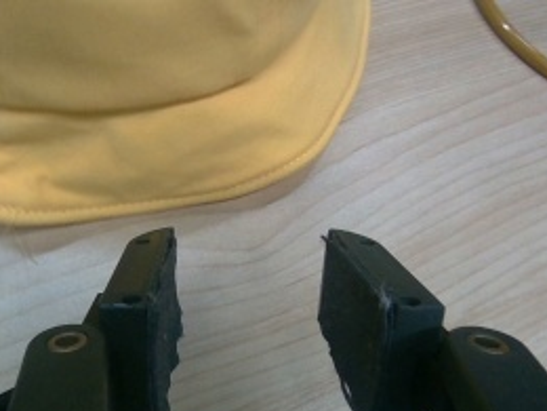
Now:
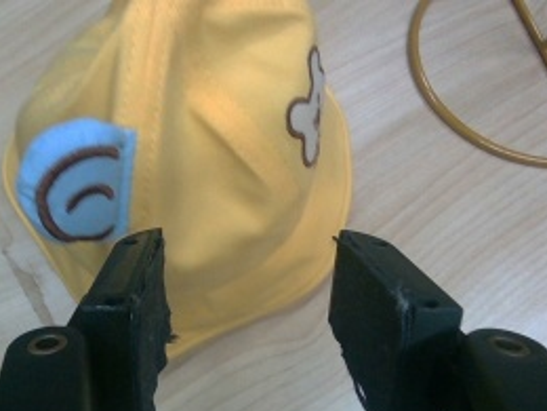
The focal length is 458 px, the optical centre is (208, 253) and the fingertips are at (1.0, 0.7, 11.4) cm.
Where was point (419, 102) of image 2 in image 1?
[469, 8]
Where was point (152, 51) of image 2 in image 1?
out of view
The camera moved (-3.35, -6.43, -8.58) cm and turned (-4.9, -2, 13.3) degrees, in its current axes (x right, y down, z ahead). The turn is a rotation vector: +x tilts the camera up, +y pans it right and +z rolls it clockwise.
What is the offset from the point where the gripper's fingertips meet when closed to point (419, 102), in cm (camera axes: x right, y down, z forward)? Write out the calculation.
Same point in image 1: (469, 8)
Lens distortion: small
Corrected for the turn = (469, 8) rotated by (4.9, 2, -13.3) degrees = (433, -111)
Shift in y = -111 - 102 = -213 px
Pixels from centre = -111 - 253 = -364 px
Depth = (focal length · move down - pixels from centre · move ahead) / shift = (458 · (-6.43) - (-364) · (-8.58)) / (-213) = (-2944.94 - 3123.12) / (-213) = -6068.06 / (-213) = 28.5 cm
Right of the camera = (x - centre x) · depth / focal length = (419 - 208) · 28.5 / 458 = 13.1 cm
Down from the camera = (y - centre y) · depth / focal length = (102 - 253) · 28.5 / 458 = -9.4 cm
Offset = (right, down, depth) - fingertips = (13.1, -9.4, 28.5) - (1.0, 0.7, 11.4) = (12.1, -10.1, 17.1) cm
Between the fingers? no
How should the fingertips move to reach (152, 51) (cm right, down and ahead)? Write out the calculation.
Same point in image 1: out of view, so can't triangulate
Estimated depth ≈ 14.9 cm
Right of the camera = (x - centre x) · depth / focal length = (152 - 208) · 14.9 / 458 = -1.8 cm
Down from the camera = (y - centre y) · depth / focal length = (51 - 253) · 14.9 / 458 = -6.6 cm
Offset = (right, down, depth) - fingertips = (-1.8, -6.6, 14.9) - (1.0, 0.7, 11.4) = (-2.8, -7.3, 3.5) cm
Between the fingers? no
